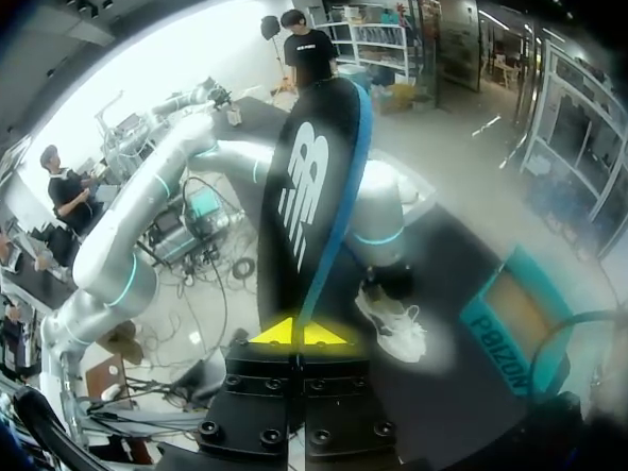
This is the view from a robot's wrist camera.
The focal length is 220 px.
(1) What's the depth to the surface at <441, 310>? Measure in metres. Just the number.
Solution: 0.603
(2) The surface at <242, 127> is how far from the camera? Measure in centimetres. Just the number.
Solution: 167.3
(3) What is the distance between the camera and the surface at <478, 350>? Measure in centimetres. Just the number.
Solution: 49.2
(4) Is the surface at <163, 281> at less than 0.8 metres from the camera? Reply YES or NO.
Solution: NO
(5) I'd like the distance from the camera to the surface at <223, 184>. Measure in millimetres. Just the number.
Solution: 2538
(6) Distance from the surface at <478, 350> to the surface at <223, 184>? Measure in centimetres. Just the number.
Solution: 278.9
